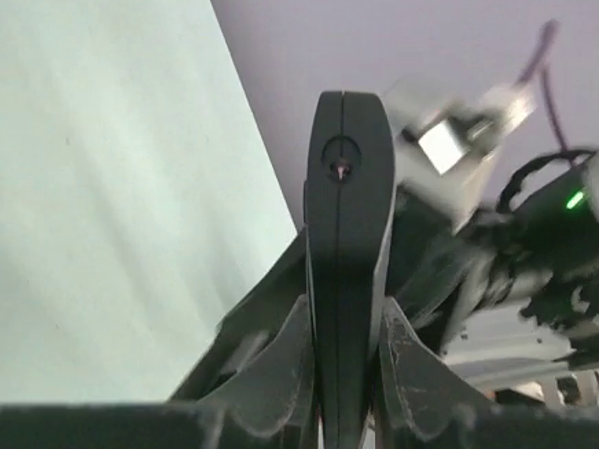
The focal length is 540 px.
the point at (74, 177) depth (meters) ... 0.407
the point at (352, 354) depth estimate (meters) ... 0.097
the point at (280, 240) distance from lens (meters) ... 0.740
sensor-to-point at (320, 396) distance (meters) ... 0.104
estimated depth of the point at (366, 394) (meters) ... 0.105
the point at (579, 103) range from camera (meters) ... 0.698
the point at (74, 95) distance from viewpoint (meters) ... 0.432
